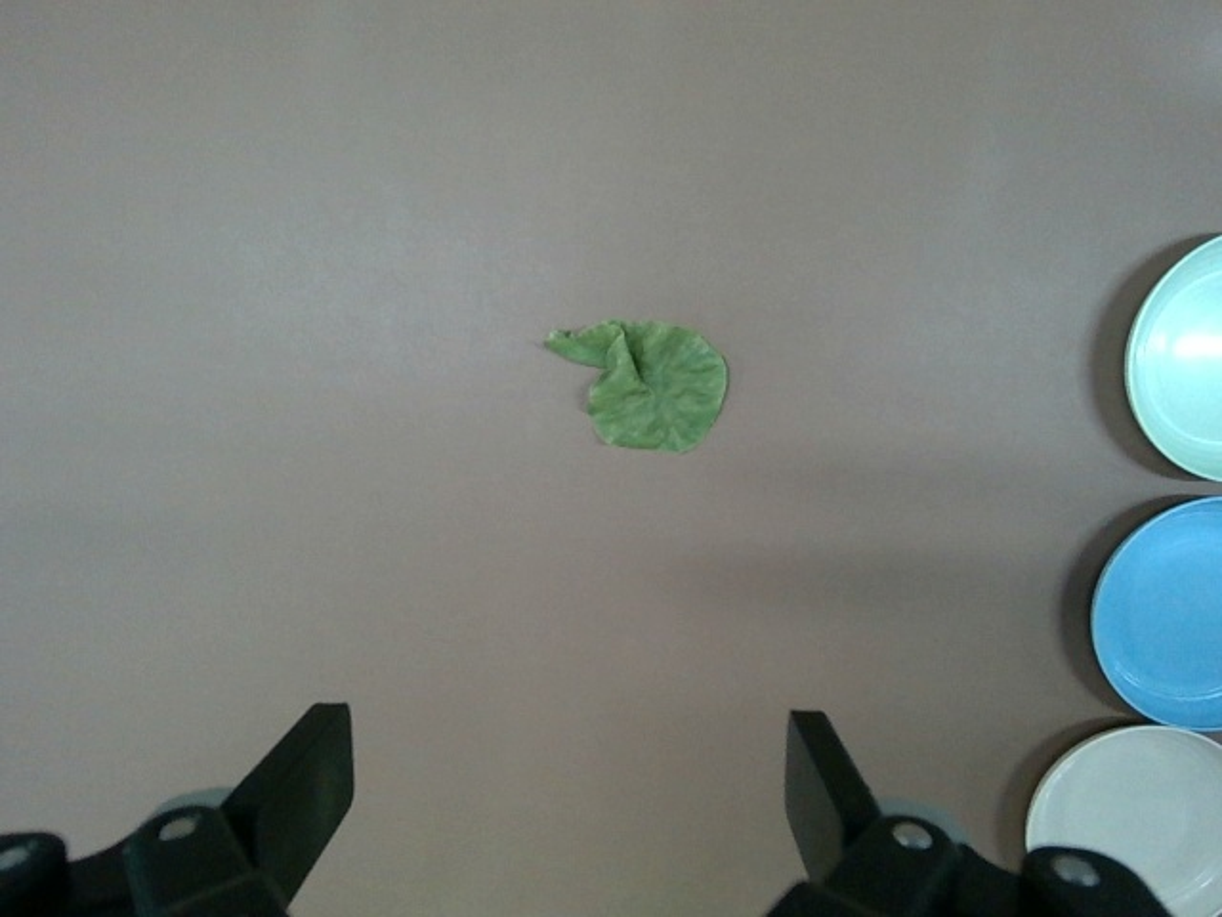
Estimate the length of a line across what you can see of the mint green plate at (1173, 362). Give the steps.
Actual size: about 15.0 cm
Opposite edges: (1173, 268), (1173, 461)
Apparent size = 461 - 268 = 193 px
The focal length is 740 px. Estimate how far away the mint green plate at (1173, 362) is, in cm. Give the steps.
Depth = focal length * actual size / apparent size = 740 * 15.0 / 193 = 57.5 cm
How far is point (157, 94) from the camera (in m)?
0.578
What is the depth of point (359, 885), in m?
0.666
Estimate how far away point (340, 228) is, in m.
0.590
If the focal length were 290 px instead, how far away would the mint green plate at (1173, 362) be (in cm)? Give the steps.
Depth = focal length * actual size / apparent size = 290 * 15.0 / 193 = 22.5 cm
